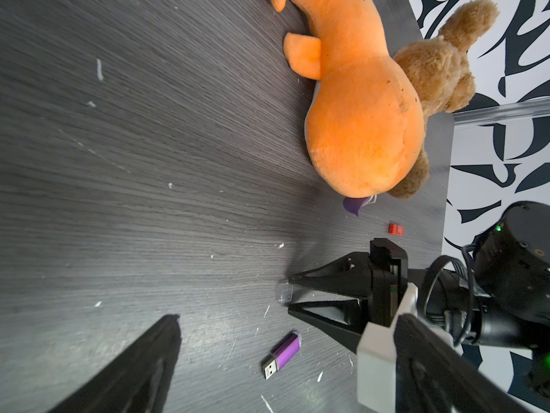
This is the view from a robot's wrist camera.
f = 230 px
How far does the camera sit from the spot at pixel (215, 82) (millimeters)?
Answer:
Estimated at 168 mm.
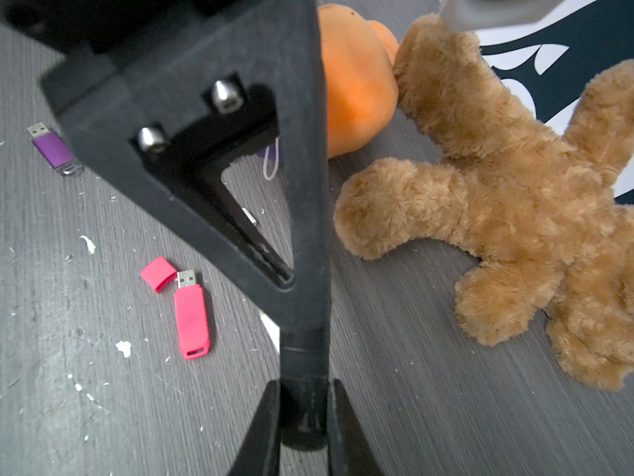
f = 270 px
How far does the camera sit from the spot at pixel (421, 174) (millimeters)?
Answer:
Estimated at 187 mm.
